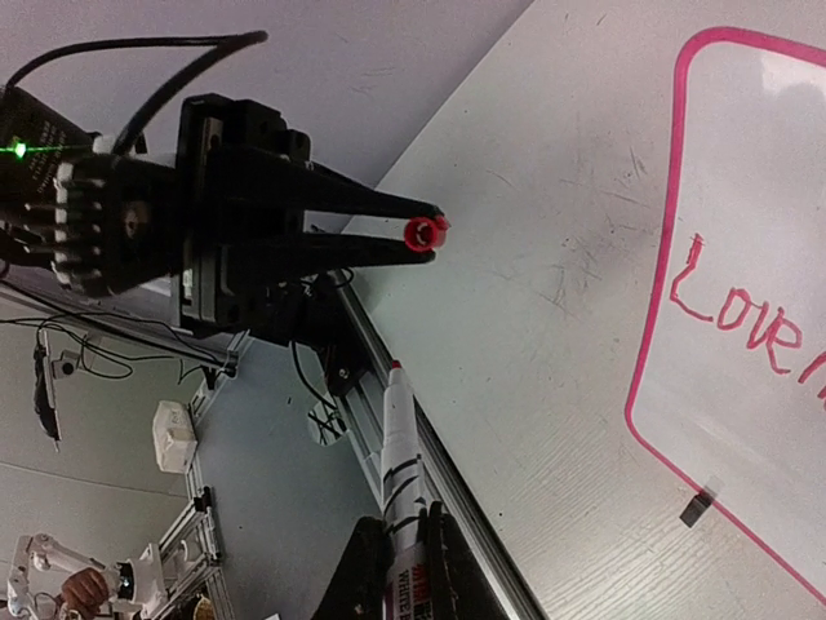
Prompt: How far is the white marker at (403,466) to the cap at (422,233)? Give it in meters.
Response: approx 0.088 meters

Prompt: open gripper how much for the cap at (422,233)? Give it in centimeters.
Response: Looks like 1.5 centimeters.

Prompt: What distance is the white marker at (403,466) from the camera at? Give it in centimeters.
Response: Roughly 9.8 centimeters from the viewpoint.

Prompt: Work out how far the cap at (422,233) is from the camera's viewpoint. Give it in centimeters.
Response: That's 15.8 centimeters.

